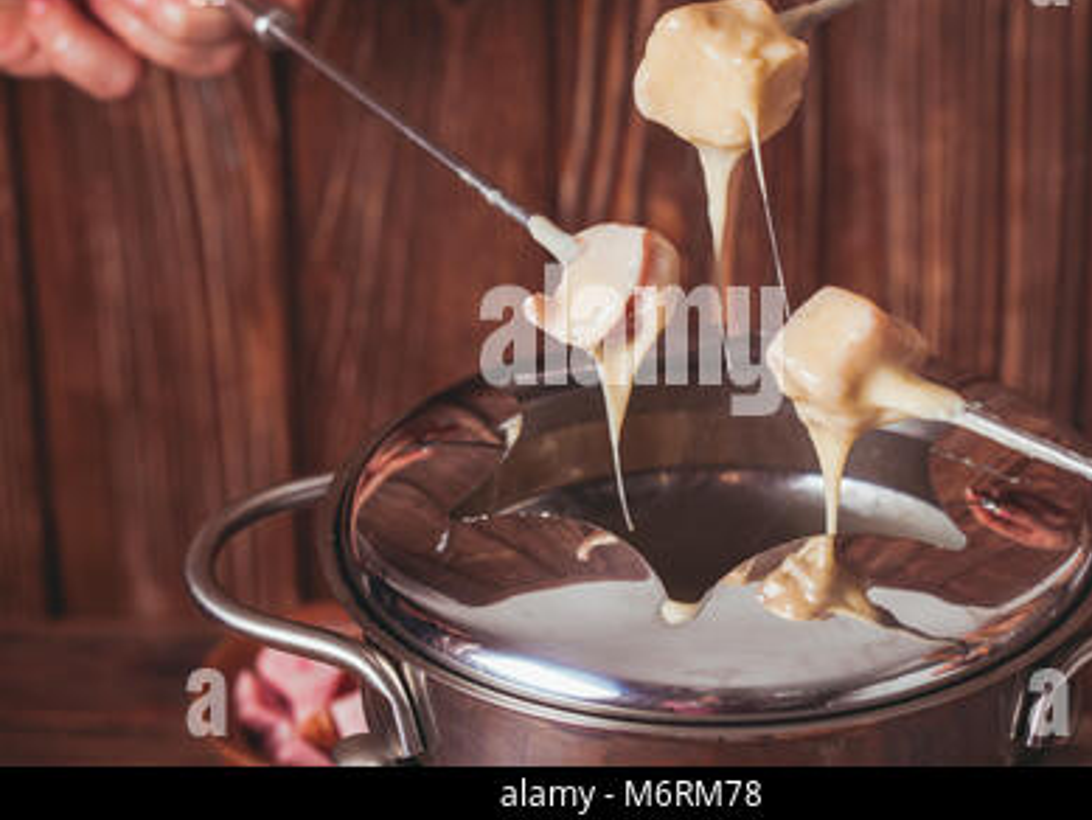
the depth at the pot rim?
1. 24.6cm
2. 53.1cm
3. 11.4cm
Answer: 2
What is the Euclidean distance between the pot handle at (x=293, y=630) and the pot rim at (x=691, y=723)?
1. 16.8cm
2. 9.8cm
Answer: 2
In this image, which is closer: point (x=46, y=495) or the melted cheese at (x=722, y=91)?
1. the melted cheese at (x=722, y=91)
2. point (x=46, y=495)
Answer: 1
Give the depth of the fondue fork at (x=287, y=37) relative to the camera.
1. 64.2cm
2. 135.1cm
3. 30.5cm
4. 284.3cm
Answer: 1
the depth at the pot handle at (x=293, y=630)?
1. 122.1cm
2. 56.4cm
Answer: 2
Distance of point (x=37, y=568) from the lens?
1. 126.8cm
2. 87.1cm
Answer: 2
What distance separates point (x=1023, y=57) from the camera?
1. 130.9cm
2. 46.9cm
3. 78.3cm
Answer: 3
